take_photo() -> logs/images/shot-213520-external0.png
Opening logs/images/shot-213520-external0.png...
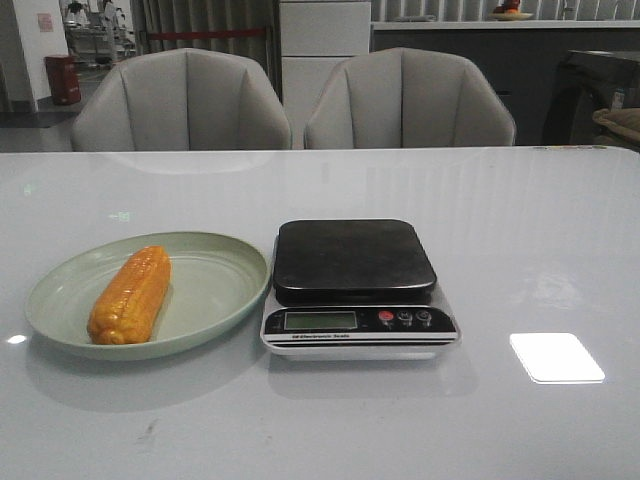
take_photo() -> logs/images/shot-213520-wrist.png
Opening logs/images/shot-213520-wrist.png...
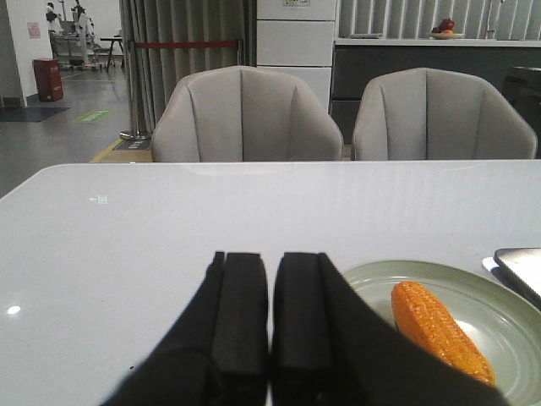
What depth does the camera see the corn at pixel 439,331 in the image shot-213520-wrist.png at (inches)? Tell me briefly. 12.9 inches.
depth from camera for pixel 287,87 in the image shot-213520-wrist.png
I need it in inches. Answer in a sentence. Pixel 287,87 in the image shot-213520-wrist.png sits about 44.5 inches away.
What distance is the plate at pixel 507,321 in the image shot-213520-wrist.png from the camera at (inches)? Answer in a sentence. I'd estimate 15.3 inches.
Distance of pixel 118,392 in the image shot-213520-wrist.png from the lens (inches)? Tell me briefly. Around 2.4 inches.
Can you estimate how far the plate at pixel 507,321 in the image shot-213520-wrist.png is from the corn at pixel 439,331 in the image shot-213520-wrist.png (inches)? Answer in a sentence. It comes to 4.2 inches.
